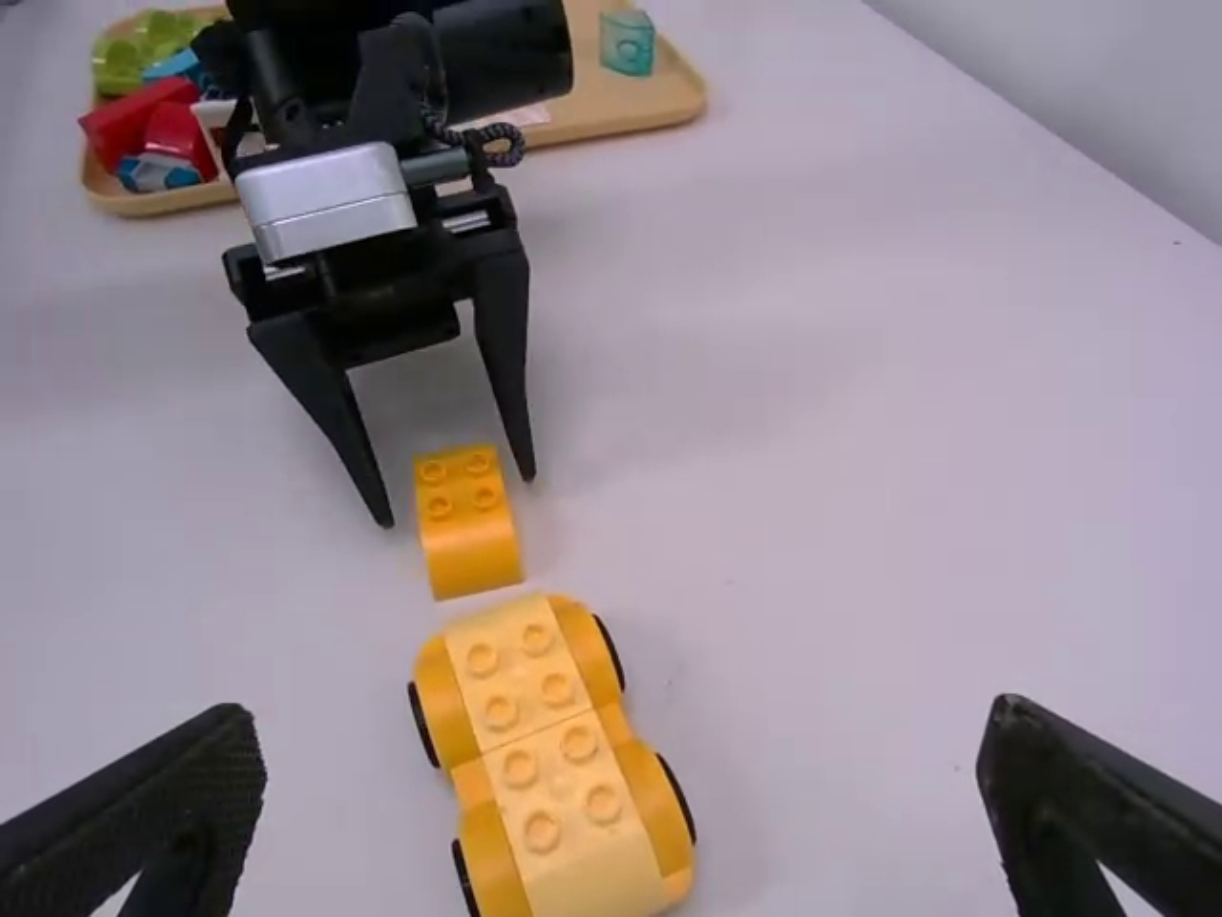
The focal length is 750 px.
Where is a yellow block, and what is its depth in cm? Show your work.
Location: (468, 539)
Edges: (450, 451), (479, 592)
Apparent size = √((479 − 450)² + (592 − 451)²) = 144 px
Real size ≈ 5.2 cm
Depth = focal length × real size / apparent size = 750 × 5.2 / 144 = 27.1 cm
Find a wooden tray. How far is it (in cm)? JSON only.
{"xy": [608, 104], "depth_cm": 49.1}
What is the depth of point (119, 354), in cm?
33.9
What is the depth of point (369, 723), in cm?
23.5
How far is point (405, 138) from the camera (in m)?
0.202
